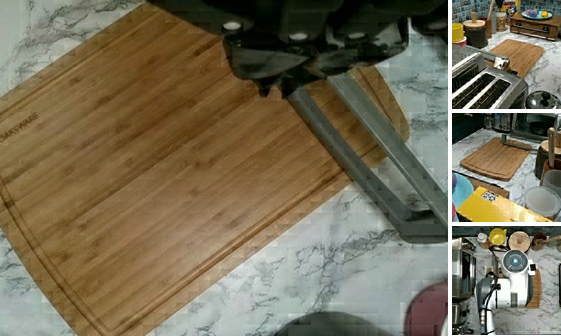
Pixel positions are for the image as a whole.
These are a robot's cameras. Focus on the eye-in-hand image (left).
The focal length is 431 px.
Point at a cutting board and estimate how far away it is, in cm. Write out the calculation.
Location: (162, 168)
Endpoints: (62, 56), (224, 273)
Size in pixels = sqrt((224 - 62)^2 + (273 - 56)^2) = 271 px
Physical size: about 29.6 cm
Distance from the camera = focal length * physical size / size in pixels = 431 * 29.6 / 271 = 47.1 cm
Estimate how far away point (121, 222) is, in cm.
45.1
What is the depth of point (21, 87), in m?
0.48
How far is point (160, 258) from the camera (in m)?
0.44
